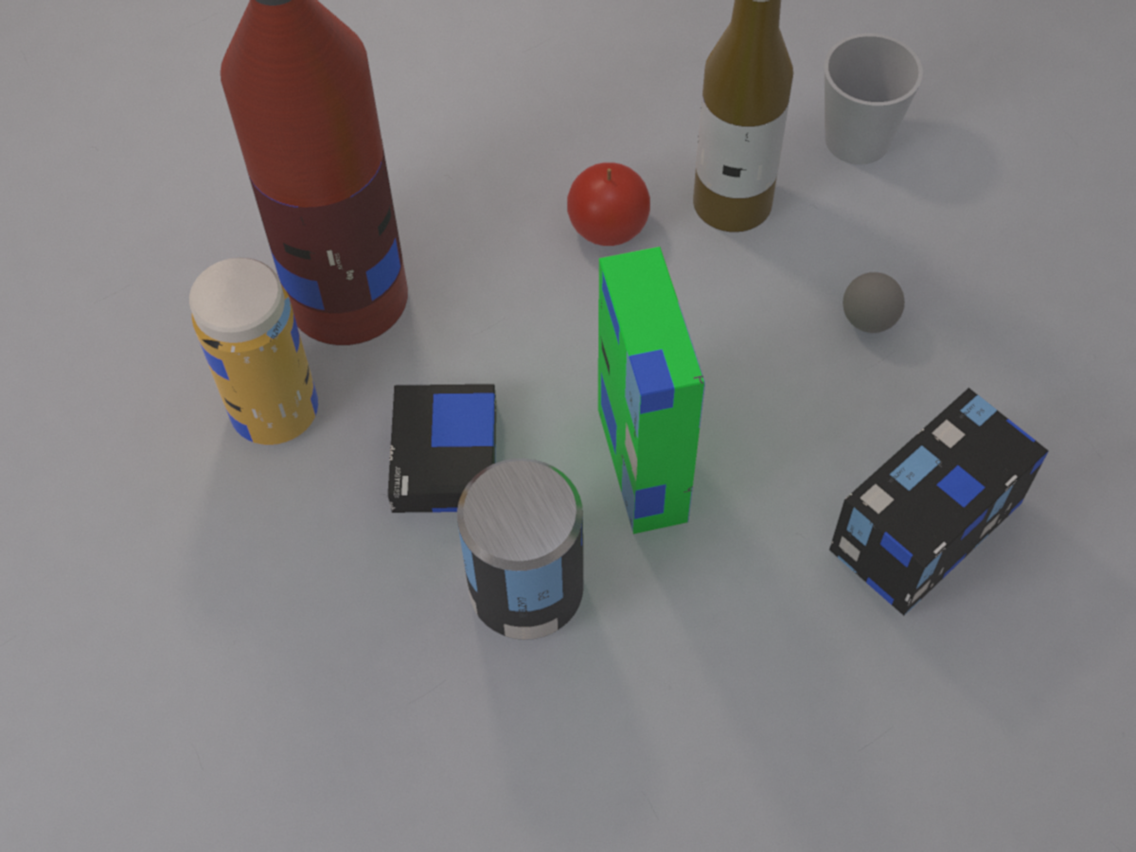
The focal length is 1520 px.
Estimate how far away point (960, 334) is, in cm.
108.0
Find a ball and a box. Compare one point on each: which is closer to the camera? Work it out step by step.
Ball: at (874, 302), depth ≈ 104.8 cm
Box: at (647, 388), depth ≈ 85.5 cm
Compare the depths: 85.5 < 104.8
Closer: box
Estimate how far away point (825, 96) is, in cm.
112.4
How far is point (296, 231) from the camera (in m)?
0.972
